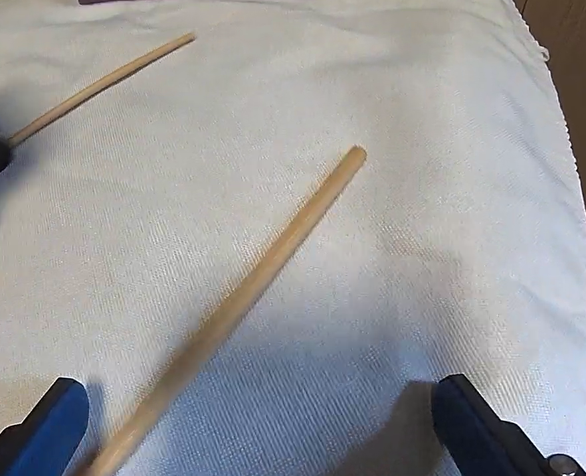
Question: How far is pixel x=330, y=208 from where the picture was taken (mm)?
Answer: About 146 mm

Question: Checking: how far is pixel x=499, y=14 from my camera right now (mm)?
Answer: About 217 mm

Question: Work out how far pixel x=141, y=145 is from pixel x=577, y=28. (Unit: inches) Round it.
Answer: About 17 in

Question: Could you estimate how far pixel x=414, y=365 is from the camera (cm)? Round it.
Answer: About 12 cm

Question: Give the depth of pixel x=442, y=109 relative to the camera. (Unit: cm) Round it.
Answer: About 17 cm

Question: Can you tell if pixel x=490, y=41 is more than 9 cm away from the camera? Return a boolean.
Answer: True

